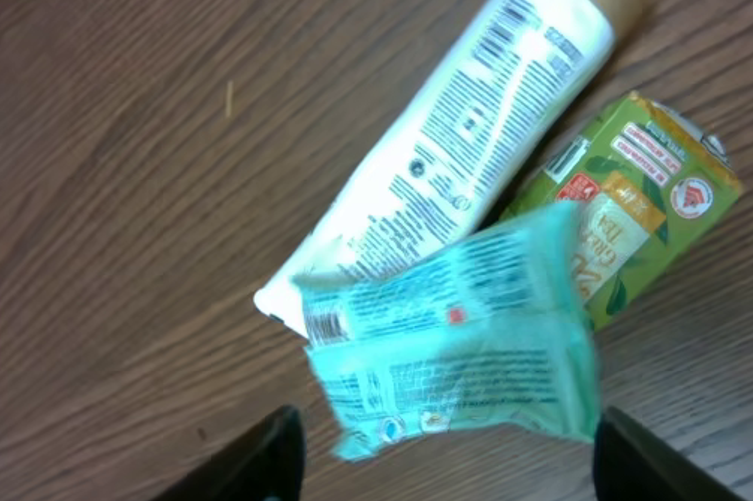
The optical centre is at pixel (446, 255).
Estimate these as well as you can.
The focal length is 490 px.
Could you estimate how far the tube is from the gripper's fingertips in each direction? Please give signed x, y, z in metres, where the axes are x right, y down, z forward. (0.030, -0.107, 0.080)
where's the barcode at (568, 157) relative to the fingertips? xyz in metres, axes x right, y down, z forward (0.049, -0.073, 0.098)
